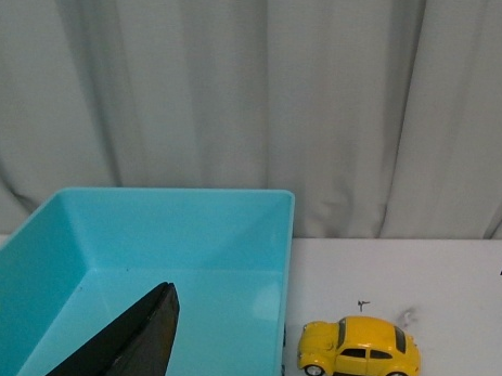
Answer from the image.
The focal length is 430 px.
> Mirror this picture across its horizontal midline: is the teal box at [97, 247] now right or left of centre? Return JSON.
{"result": "left"}
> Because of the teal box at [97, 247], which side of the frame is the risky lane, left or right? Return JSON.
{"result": "left"}
